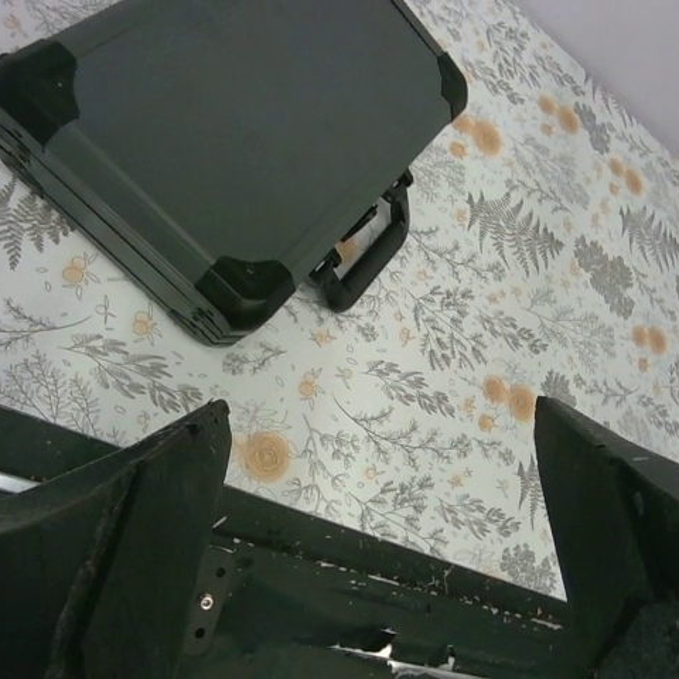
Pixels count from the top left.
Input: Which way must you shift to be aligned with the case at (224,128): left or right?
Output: Left.
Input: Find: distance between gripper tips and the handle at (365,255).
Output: ~0.370 m.
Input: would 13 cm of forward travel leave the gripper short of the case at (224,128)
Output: Yes.
